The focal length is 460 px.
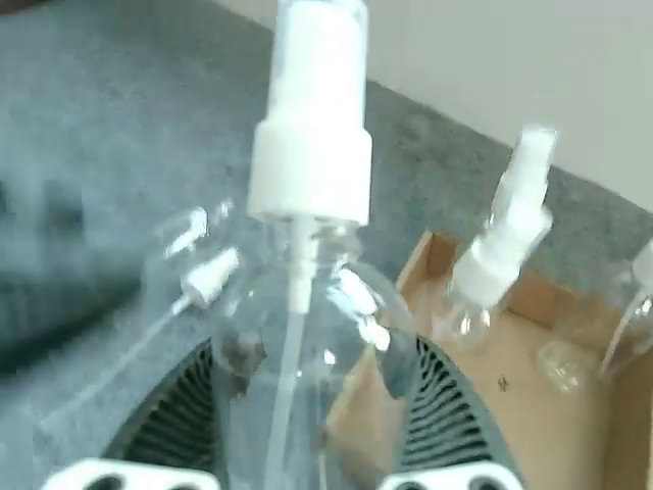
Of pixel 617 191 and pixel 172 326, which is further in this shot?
pixel 617 191

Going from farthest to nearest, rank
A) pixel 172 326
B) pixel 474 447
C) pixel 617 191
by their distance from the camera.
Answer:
pixel 617 191
pixel 172 326
pixel 474 447

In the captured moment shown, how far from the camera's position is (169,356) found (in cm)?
28.2

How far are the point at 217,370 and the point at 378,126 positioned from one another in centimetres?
39.1

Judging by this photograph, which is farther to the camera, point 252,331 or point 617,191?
point 617,191

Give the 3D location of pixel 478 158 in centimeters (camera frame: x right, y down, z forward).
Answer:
(13.1, -8.2, 43.3)

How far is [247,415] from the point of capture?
3.32 inches

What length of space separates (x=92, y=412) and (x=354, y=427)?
0.233m

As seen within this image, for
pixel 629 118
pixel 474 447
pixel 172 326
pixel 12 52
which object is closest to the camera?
pixel 474 447

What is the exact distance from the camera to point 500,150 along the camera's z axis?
444mm

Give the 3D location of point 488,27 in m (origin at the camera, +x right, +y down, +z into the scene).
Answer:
(0.131, -0.192, 0.405)

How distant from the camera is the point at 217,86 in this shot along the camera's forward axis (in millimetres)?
470

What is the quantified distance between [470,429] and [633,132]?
1.286 ft

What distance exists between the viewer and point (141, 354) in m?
0.282

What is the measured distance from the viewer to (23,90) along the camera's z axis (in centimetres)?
43.9

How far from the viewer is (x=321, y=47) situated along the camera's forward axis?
8.0 cm

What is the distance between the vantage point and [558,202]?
40.2 centimetres

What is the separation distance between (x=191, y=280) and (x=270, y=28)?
390 mm

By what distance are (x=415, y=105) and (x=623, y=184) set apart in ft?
0.682

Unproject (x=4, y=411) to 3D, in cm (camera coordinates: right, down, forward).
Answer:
(-18.6, 9.2, 25.4)

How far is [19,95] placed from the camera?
0.433 metres

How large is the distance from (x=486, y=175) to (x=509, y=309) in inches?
5.73
